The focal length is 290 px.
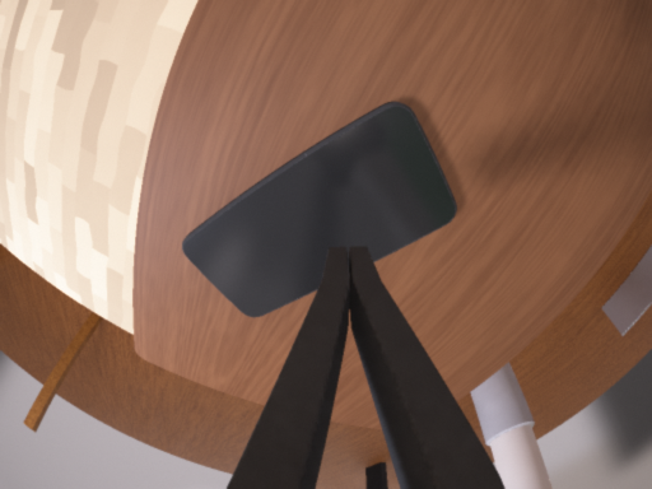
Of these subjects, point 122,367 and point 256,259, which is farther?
point 122,367

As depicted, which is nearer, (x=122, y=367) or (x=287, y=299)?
(x=287, y=299)

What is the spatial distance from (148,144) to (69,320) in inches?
86.21

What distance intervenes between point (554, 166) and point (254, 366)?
0.28 metres

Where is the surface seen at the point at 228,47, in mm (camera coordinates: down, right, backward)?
(-96, -48, -114)

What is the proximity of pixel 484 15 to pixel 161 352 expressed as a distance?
1.175 ft

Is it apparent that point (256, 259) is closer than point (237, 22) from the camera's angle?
No

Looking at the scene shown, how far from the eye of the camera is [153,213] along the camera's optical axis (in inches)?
6.37

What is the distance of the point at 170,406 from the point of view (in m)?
1.91

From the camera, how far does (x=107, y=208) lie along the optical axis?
0.16 metres

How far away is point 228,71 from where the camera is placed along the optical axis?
12.0cm

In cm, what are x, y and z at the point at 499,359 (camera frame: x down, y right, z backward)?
(11.6, 17.5, -23.9)

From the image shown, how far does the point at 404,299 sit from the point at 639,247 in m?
2.05

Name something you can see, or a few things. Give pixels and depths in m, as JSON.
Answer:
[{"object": "phone", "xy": [322, 208], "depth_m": 0.151}]

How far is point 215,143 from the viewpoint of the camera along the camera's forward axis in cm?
14.0

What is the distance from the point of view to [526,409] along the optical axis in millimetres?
337

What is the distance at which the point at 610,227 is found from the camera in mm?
158

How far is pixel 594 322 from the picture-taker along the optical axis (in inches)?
52.99
